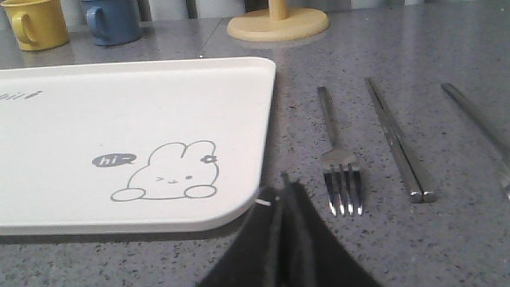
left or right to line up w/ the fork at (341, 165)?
From what I can see, right.

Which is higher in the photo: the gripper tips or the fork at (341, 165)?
The fork at (341, 165) is higher in the photo.

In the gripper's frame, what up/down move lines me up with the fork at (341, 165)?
Shift 6.0 cm down.

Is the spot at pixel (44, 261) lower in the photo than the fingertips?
Yes.

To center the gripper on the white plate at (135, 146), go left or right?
Should be left.

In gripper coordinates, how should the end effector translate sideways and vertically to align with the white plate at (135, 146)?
Go 11.1 cm left and 7.7 cm down.

